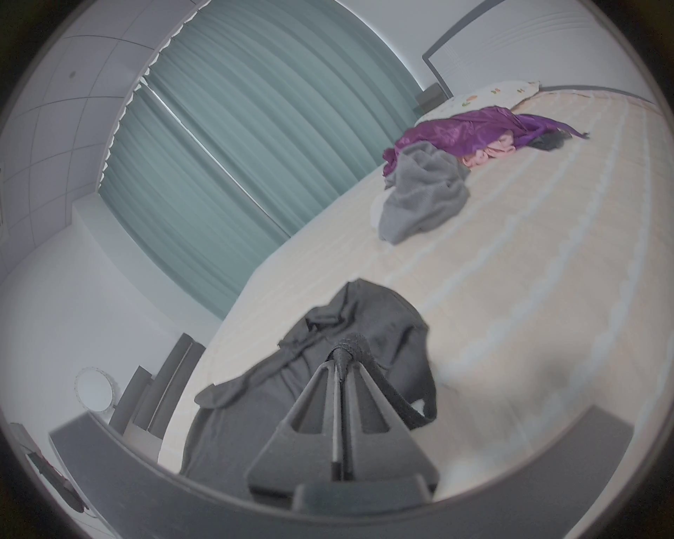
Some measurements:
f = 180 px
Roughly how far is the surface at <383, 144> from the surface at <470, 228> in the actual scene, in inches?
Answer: 54.5 in
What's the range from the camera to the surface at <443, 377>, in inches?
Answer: 5.1 in
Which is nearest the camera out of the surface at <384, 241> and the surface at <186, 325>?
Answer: the surface at <384, 241>
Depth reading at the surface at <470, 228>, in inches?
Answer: 8.5 in
